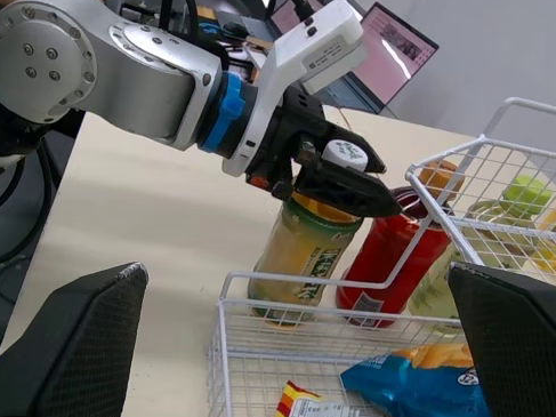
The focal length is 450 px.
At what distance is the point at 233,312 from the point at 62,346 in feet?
0.98

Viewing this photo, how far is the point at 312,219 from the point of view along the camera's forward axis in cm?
29.8

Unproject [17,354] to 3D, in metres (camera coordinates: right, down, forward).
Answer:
(-0.037, 0.021, 0.060)

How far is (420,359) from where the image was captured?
0.27 m

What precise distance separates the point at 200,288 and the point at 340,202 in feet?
0.50

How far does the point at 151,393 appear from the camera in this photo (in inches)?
11.02

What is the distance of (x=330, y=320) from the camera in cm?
37.9

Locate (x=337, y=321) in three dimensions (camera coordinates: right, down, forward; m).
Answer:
(0.051, 0.098, 0.381)

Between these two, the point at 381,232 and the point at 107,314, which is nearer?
the point at 107,314

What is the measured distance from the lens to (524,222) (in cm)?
34.8

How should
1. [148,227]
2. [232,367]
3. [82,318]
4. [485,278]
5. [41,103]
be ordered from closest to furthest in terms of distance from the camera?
[82,318]
[485,278]
[41,103]
[232,367]
[148,227]

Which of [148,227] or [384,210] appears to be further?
[148,227]

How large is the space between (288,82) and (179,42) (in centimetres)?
7.1

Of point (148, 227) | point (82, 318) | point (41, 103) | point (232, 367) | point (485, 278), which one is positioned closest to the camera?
point (82, 318)

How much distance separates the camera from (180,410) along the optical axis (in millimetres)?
277

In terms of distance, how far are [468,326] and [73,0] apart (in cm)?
23.8

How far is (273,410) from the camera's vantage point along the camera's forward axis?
295 millimetres

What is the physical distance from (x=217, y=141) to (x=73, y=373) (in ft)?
0.69

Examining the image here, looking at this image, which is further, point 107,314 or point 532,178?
point 532,178

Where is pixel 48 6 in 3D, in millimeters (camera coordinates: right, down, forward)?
(-111, -97, 216)

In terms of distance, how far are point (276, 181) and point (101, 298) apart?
21.2cm

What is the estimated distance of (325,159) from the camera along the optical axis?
0.940ft

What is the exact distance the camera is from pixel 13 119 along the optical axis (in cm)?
25.4
